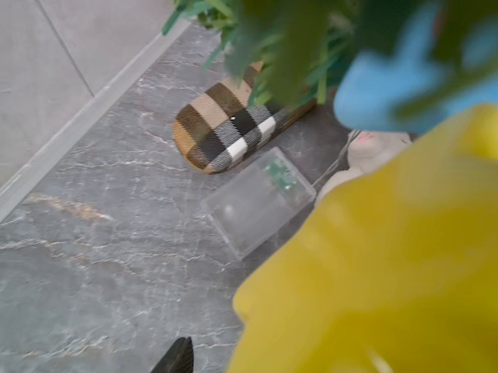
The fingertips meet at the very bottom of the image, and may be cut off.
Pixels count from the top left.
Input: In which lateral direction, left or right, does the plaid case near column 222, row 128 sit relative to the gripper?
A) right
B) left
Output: B) left
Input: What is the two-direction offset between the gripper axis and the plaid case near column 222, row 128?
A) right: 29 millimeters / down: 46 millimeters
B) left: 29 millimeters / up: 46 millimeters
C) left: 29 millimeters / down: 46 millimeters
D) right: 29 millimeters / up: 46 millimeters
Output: B) left: 29 millimeters / up: 46 millimeters
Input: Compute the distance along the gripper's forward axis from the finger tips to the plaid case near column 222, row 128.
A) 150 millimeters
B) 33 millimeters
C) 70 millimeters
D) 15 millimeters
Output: A) 150 millimeters
